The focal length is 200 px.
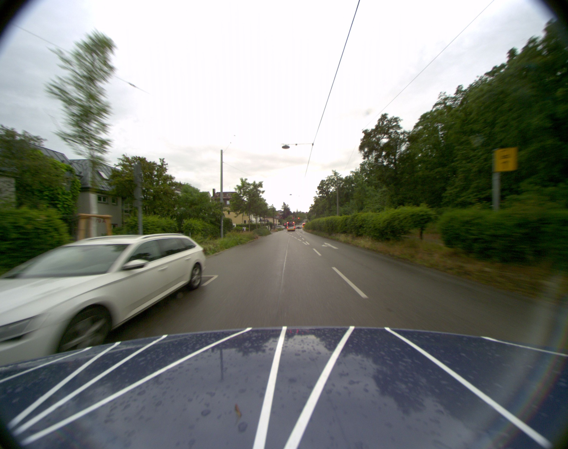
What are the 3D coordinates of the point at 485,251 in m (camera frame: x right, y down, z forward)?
(5.52, 0.67, 5.49)

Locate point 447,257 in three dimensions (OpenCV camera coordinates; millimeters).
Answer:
(5689, 1080, 6988)

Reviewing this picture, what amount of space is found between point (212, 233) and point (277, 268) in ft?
54.2

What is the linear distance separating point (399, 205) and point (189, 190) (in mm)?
21695

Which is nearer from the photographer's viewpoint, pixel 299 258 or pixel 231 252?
pixel 299 258

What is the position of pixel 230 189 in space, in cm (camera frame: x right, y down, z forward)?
(-1834, -1268, 6715)

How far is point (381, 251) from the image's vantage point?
1062 cm

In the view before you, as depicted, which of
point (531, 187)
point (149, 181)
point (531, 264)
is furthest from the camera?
point (149, 181)

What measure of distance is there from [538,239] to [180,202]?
2439 centimetres

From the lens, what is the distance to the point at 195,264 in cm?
520

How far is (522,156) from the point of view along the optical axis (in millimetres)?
10011

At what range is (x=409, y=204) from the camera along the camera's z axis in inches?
698

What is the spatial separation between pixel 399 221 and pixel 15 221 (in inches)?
553

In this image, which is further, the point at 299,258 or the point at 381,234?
the point at 381,234

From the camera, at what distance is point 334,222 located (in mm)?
21930

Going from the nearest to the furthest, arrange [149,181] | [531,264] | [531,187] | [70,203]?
[531,264] < [531,187] < [70,203] < [149,181]

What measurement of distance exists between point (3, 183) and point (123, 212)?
10267 millimetres

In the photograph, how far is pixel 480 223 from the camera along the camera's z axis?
5606 mm

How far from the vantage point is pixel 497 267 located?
17.4 ft

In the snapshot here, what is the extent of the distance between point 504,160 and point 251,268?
8.53 m

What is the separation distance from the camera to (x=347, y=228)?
1814 centimetres

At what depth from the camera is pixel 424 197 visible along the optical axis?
22.8 meters

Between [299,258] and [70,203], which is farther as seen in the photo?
[70,203]
